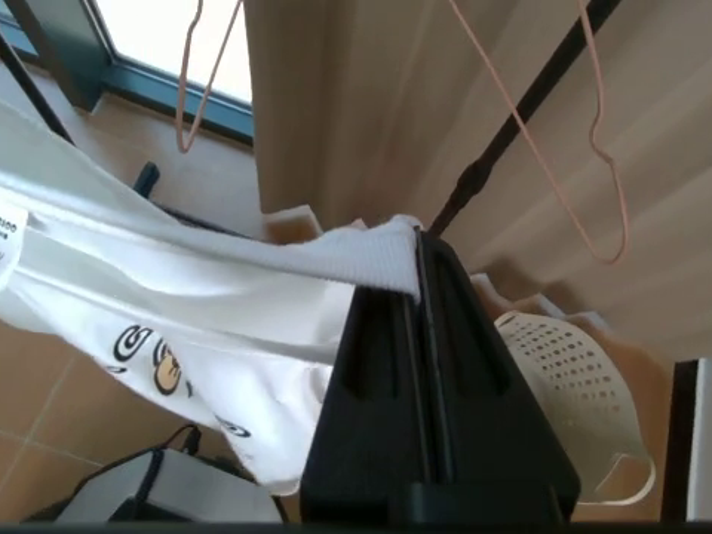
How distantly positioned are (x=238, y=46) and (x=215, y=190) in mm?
417

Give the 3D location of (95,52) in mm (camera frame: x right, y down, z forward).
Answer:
(-768, -634, 1427)

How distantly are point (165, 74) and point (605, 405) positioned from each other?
61.58 inches

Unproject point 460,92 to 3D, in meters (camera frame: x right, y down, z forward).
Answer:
(0.175, -0.291, 0.793)

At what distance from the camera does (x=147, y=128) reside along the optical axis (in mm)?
1473

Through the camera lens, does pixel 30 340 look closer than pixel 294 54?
No

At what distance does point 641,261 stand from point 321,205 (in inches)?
32.94

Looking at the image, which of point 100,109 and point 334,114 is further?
point 100,109

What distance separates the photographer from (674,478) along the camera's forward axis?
4.549 feet

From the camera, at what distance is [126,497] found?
947 mm

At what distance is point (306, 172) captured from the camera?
1248 millimetres

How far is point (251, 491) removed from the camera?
0.98 metres

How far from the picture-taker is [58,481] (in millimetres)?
1172

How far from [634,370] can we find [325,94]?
1345 millimetres

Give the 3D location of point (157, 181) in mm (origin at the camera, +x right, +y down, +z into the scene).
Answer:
(-582, -252, 1429)

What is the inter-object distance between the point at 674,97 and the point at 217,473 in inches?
41.25

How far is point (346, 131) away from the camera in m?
1.00

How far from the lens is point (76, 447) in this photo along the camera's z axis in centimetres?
120.4

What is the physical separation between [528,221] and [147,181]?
1.06m

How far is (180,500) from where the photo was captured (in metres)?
0.96

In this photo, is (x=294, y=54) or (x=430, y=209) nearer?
(x=294, y=54)
